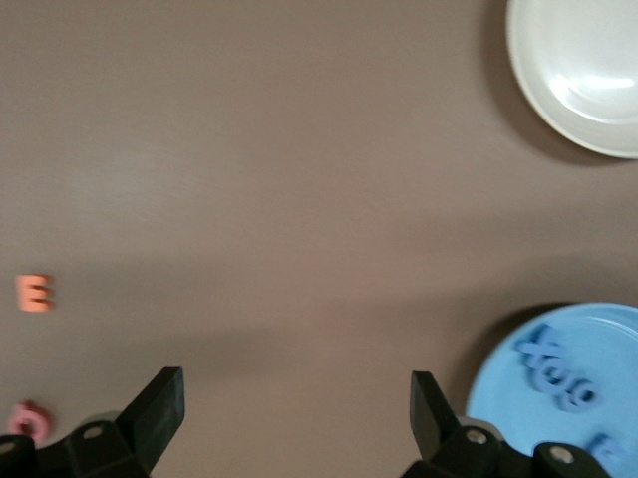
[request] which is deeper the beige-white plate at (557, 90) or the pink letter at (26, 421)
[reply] the pink letter
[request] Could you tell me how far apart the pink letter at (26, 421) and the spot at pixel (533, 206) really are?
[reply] about 18.9 inches
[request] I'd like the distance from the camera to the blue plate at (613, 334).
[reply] about 12.5 inches
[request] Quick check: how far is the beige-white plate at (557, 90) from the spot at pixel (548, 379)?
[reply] about 9.3 inches
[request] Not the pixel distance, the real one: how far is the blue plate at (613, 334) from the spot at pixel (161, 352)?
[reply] about 15.1 inches
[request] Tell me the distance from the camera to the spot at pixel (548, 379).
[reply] about 12.7 inches
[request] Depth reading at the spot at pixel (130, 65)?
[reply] about 12.3 inches
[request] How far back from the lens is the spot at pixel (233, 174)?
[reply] about 12.6 inches
